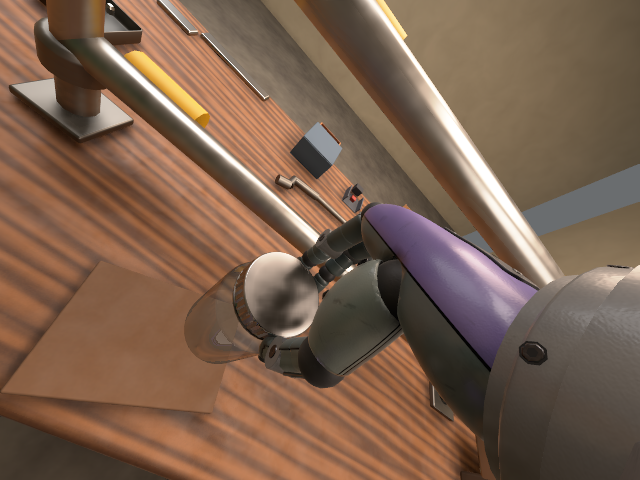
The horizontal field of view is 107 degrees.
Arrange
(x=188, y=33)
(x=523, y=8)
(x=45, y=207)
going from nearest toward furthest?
(x=45, y=207)
(x=188, y=33)
(x=523, y=8)

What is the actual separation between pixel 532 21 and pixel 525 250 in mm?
4122

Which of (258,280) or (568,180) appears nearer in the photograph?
(258,280)

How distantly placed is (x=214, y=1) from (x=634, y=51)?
4.70 metres

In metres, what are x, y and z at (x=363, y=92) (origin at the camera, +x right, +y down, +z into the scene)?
(0.681, -2.308, 3.707)

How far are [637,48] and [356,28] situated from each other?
469.2cm

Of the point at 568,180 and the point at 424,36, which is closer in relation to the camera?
the point at 424,36

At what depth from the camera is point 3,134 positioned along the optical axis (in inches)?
14.92

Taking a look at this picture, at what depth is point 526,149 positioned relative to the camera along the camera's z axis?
11.719 ft

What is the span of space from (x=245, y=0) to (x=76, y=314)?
419.0cm

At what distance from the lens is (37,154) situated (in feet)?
1.30

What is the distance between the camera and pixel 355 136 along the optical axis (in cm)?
350.1

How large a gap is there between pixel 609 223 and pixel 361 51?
447.6cm

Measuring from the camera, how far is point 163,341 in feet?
1.27

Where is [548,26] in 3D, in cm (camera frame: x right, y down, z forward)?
(264.5, -247.2, 274.2)

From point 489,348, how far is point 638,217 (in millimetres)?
4609

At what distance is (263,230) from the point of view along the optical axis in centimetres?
63.7

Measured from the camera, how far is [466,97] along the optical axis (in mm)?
3378

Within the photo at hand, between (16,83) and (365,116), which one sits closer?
(16,83)

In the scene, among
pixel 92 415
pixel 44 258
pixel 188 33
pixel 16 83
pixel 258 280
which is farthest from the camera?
pixel 188 33

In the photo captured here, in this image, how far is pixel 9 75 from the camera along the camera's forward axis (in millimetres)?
417

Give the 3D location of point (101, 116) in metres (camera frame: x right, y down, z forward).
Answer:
(-0.431, -0.244, 0.467)

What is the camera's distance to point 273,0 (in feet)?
10.84
